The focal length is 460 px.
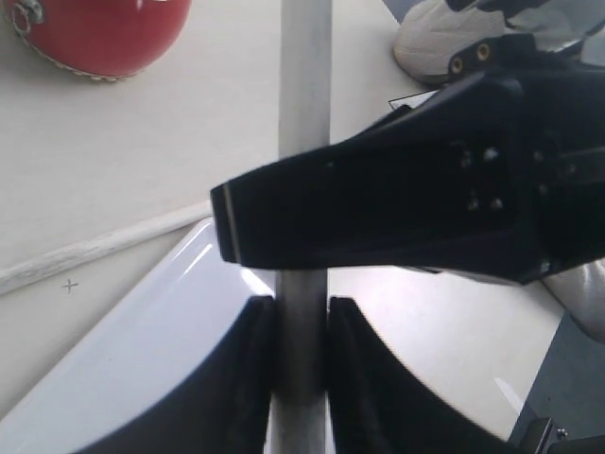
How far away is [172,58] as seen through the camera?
0.446 metres

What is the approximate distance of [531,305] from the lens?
622mm

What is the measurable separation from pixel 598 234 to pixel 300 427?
81mm

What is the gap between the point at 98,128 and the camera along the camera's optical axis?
0.359 metres

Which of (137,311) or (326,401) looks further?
(137,311)

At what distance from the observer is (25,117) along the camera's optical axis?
1.075ft

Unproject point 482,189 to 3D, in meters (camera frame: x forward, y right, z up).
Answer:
(0.103, 0.040, 0.004)

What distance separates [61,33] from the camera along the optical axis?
1.066ft

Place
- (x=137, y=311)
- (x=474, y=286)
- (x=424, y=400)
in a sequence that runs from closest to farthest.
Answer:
(x=424, y=400), (x=137, y=311), (x=474, y=286)

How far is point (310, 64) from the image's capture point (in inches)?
4.41

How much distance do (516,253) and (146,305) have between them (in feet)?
0.860

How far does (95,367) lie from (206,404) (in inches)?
9.49

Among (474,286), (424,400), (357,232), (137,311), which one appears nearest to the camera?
(424,400)

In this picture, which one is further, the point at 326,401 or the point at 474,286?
the point at 474,286

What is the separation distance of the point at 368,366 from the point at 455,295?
0.480m

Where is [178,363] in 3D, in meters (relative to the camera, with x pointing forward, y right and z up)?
(0.305, -0.080, -0.103)

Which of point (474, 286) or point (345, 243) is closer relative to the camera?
point (345, 243)

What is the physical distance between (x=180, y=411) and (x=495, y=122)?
0.277ft

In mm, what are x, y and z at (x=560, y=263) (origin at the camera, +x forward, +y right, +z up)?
(108, 60, -13)

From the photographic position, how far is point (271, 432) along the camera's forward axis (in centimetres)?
10.5

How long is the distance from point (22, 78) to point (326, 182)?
33.1 cm

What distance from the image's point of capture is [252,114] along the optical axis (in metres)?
0.476

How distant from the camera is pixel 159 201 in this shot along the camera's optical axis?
0.358 metres
